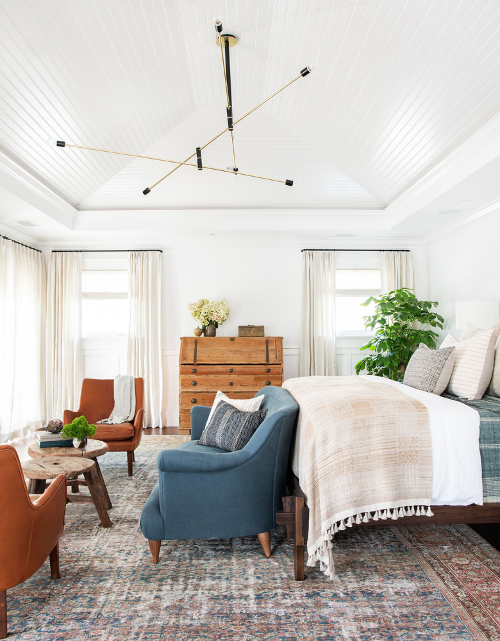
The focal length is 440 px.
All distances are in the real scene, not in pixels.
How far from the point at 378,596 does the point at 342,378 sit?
69.7 inches

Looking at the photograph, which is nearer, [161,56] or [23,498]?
[23,498]

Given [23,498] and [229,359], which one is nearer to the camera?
[23,498]

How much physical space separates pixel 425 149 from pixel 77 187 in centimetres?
384

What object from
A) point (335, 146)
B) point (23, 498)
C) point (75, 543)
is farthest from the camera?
point (335, 146)

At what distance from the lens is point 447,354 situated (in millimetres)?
3227

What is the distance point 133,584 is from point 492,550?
202 cm

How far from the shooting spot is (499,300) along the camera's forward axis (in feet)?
15.0

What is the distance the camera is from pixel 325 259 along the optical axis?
20.4ft

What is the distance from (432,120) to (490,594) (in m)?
3.40

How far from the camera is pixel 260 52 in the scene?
12.9ft

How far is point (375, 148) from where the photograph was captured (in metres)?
4.56

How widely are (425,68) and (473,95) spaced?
40 cm

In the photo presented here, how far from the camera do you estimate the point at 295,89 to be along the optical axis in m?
4.29

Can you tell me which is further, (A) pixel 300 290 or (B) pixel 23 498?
(A) pixel 300 290

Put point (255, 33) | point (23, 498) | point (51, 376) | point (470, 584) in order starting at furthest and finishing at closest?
point (51, 376)
point (255, 33)
point (470, 584)
point (23, 498)

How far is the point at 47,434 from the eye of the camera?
3.28m

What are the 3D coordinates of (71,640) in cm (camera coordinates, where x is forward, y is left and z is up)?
(181, 74, -132)

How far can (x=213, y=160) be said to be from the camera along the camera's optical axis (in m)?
5.23

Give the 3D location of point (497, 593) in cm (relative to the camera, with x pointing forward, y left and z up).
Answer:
(212, -119, -132)

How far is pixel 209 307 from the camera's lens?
582 cm

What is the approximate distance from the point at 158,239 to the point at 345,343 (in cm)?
304

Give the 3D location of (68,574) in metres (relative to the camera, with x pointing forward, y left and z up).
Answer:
(2.32, 0.96, -1.34)
